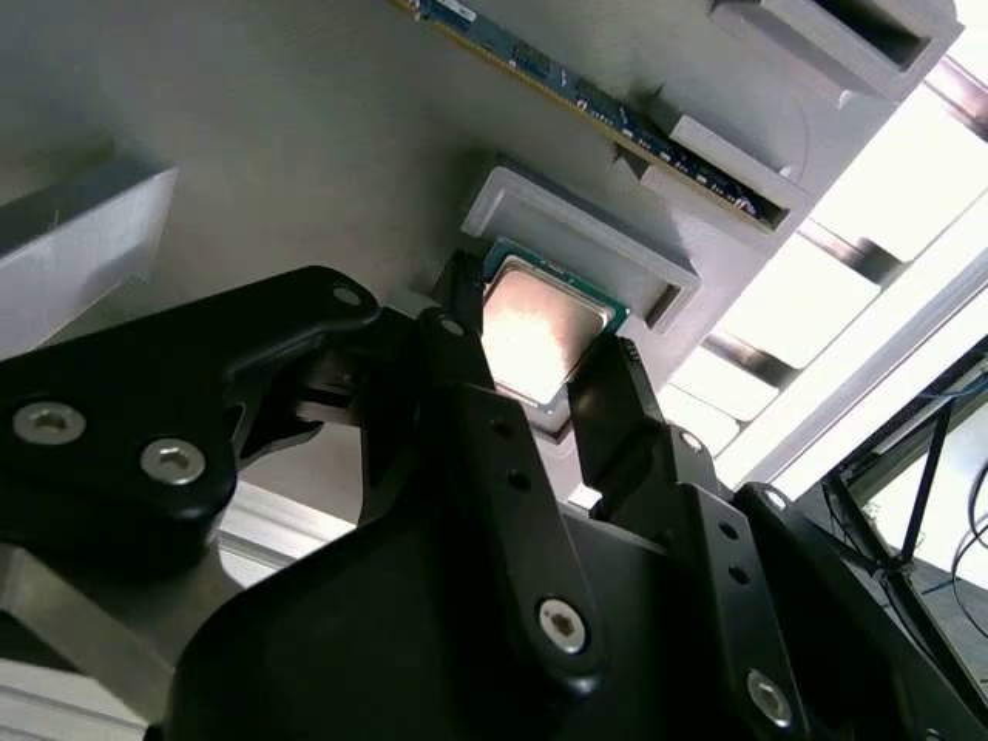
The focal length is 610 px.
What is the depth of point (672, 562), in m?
0.089
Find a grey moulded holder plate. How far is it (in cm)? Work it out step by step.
Location: (522, 207)
Endpoints: (478, 191), (688, 301)
Size in the image = sqrt((688 - 478)^2 + (301 - 191)^2) = 237 px
Real size ≈ 5.8 cm
Depth = focal length * real size / size in the image = 610 * 5.8 / 237 = 14.9 cm
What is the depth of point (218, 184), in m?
0.150
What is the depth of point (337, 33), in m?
0.131
